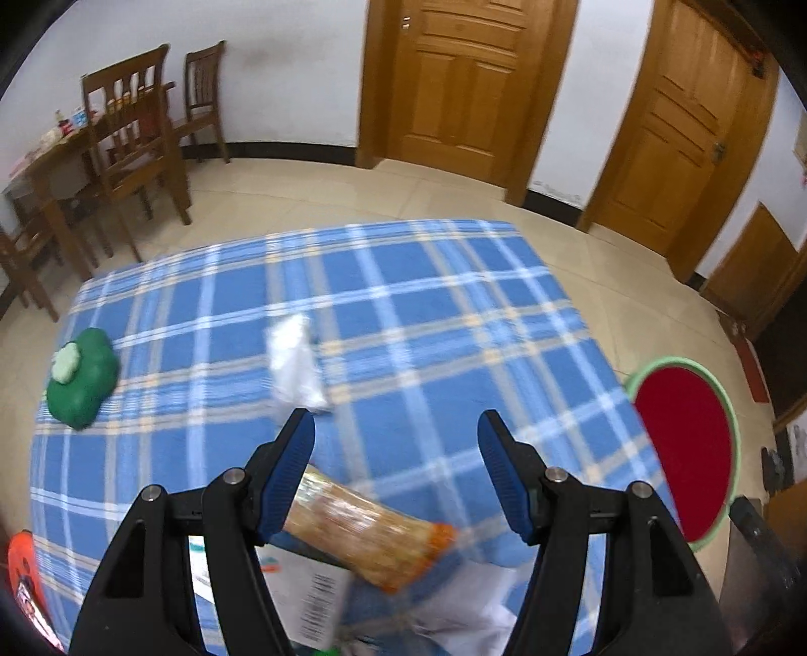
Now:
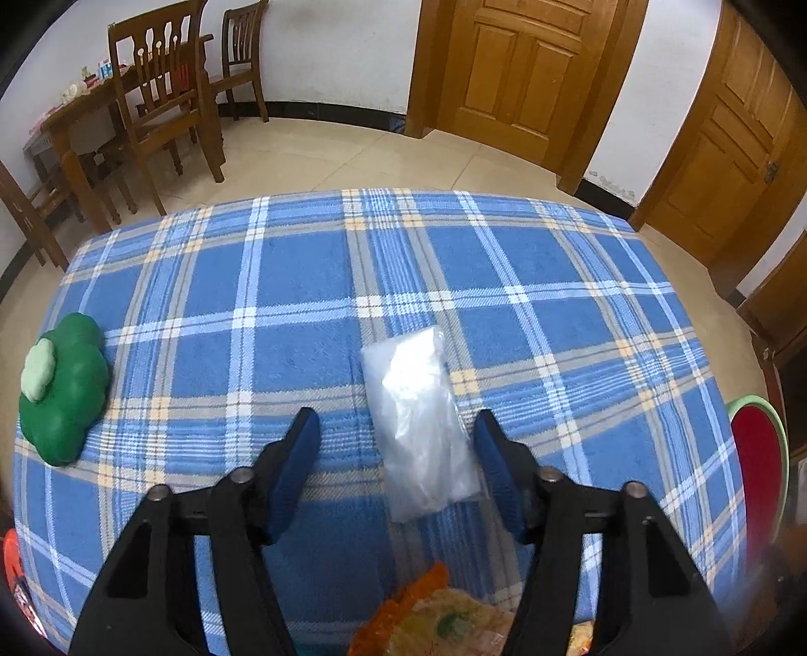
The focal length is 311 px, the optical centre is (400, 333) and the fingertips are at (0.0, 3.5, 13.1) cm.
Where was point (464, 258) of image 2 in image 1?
[344, 271]
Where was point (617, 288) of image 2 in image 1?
[477, 277]
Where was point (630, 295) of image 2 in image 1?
[491, 281]
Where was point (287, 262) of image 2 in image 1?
[229, 286]
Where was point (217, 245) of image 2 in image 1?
[186, 279]
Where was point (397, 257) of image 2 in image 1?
[298, 277]
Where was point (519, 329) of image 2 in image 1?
[375, 314]
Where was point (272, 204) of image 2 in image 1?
[221, 249]
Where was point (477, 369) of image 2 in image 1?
[341, 339]
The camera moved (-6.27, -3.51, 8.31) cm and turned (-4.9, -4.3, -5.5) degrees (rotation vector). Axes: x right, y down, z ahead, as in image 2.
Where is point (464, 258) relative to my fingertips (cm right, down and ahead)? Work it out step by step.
Same point in image 1: (344, 271)
Lens distortion: small
With the camera's turn undone = (344, 271) rotated by (4.9, 4.3, 5.5) degrees = (374, 240)
Parallax in x = 374 - 464 = -90 px
Pixels from centre = 374 - 400 = -26 px
Depth = (focal length × move right - pixels from centre × move ahead) / parallax = (311 × (-6.27) - (-26) × 8.31) / (-90) = (-1949.97 - (-216.06)) / (-90) = -1733.91 / (-90) = 19.3 cm
Right of the camera ≈ 4.1 cm
Down from the camera ≈ -4.8 cm
Offset = (right, down, depth) - fingertips = (4.1, -4.8, 19.3) - (0.0, 3.5, 13.1) = (4.1, -8.3, 6.2) cm
Would closing now pinch that exact spot? no
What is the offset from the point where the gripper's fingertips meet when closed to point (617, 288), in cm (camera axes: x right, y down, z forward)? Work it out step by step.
Same point in image 1: (477, 277)
Lens distortion: too large to triangulate
Depth ≈ 18.8 cm
Right of the camera ≈ 16.2 cm
Down from the camera ≈ -3.4 cm
Offset = (right, down, depth) - fingertips = (16.2, -3.4, 18.8) - (0.0, 3.5, 13.1) = (16.2, -6.9, 5.7) cm
Would closing now pinch that exact spot? no
